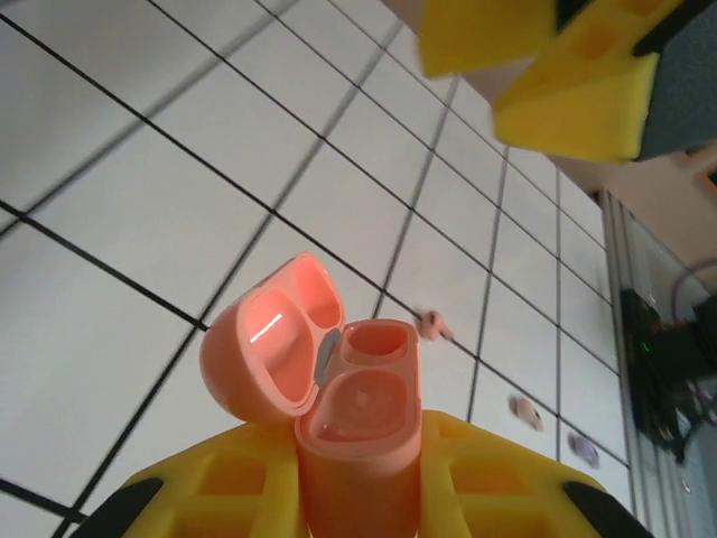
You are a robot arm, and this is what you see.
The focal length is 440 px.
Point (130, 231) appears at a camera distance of 24.6 cm.
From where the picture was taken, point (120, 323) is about 22.3 cm away.
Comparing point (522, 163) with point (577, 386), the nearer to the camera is point (577, 386).
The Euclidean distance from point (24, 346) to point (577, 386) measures 43.5 cm.
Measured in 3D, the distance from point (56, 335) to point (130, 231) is 6.8 cm.
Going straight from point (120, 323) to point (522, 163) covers 51.5 cm.
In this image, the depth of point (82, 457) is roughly 19.1 cm.
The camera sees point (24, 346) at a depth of 19.6 cm.
